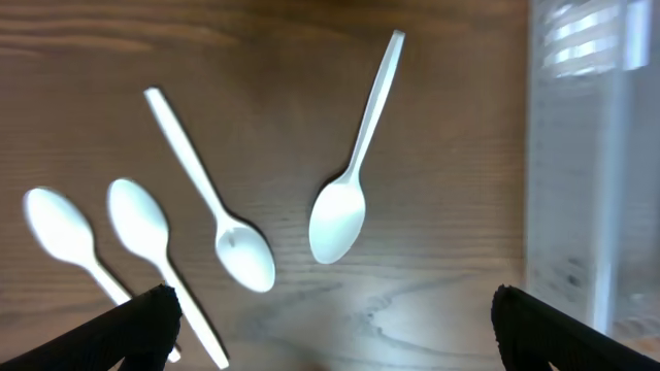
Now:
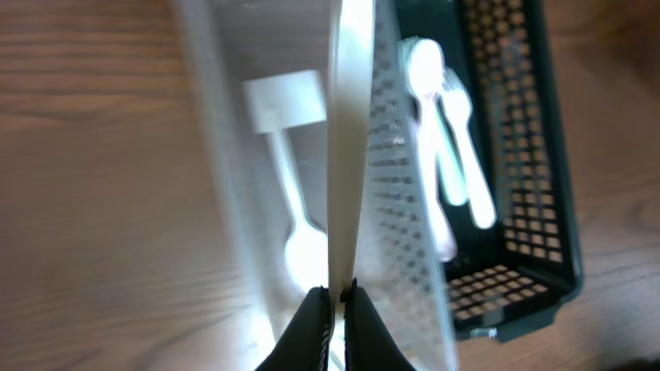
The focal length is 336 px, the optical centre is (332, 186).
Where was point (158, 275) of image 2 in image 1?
[410, 222]
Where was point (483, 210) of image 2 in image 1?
out of view
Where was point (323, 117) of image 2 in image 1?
[634, 66]
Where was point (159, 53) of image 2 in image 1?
out of view
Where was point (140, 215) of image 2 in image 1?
[406, 155]
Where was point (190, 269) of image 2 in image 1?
[443, 221]
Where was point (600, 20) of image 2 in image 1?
out of view
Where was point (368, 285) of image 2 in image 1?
[629, 274]
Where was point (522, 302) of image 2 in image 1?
out of view
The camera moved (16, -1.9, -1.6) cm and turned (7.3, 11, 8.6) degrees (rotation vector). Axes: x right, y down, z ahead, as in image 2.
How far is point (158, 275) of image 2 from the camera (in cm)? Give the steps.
Match in image 1: (410, 222)
Lens distortion: small
With the camera's turn undone = (410, 222) rotated by (-7.3, -11, -8.6) degrees = (353, 257)
Disparity in x = 353 - 158 = 195 px
Pixels from centre = 353 - 332 = 21 px
Depth = (focal length × move right - pixels from centre × move ahead) / disparity = (336 × 16 - 21 × (-1.6)) / 195 = (5376 - (-33.6)) / 195 = 5409.6 / 195 = 27.7 cm
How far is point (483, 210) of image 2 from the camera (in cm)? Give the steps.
Match in image 1: out of view, so can't triangulate
Depth ≈ 32.4 cm
